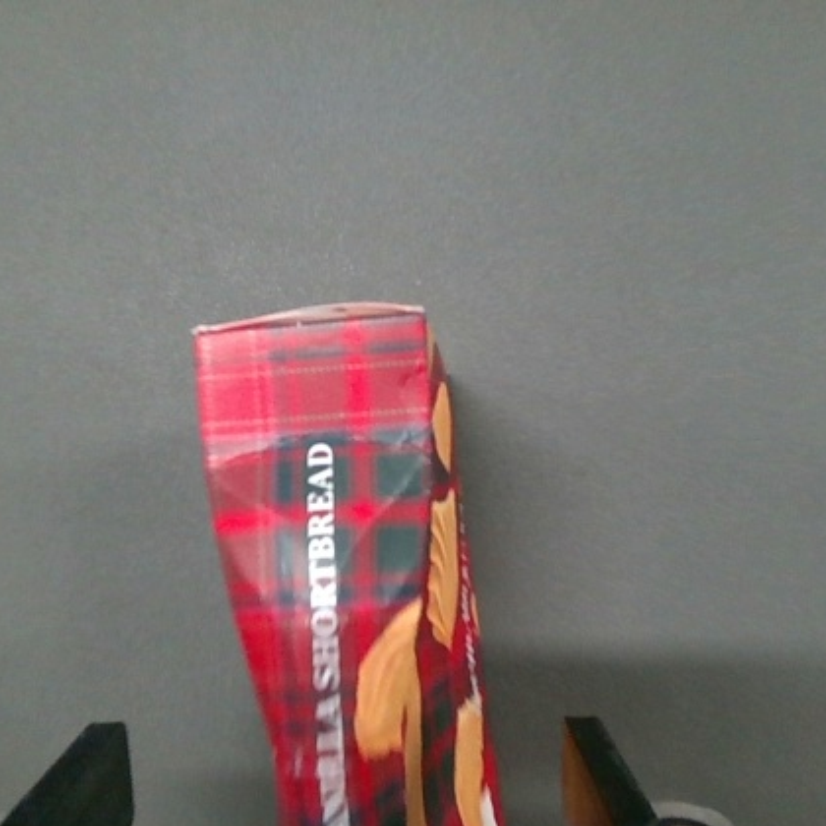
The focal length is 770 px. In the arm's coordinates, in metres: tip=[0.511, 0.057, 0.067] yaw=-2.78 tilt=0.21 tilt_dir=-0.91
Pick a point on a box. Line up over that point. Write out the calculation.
Box: at (323, 402)
Spot straight below the gripper: (340, 726)
Error right in the picture ≈ 0.003 m
Error up in the picture ≈ 0.064 m
Picture right, in the arm's axes = (cos(yaw), sin(yaw)) = (cos(-2.78), sin(-2.78)) = (-0.935, -0.354)
Picture up, in the arm's axes = (-sin(yaw), cos(yaw)) = (0.354, -0.935)
Move = error right * picture right + error up * picture up = 0.003 * (-0.935, -0.354) + 0.064 * (0.354, -0.935) = (0.020, -0.061) m
Target = tip + move = (0.511, 0.057) + (0.020, -0.061) = (0.531, -0.004) m
Length of the move = sqrt(0.020^2 + (-0.061)^2) = 0.064 m
Already lined up (within 0.02 m)? 0.064 >= 0.02, so no
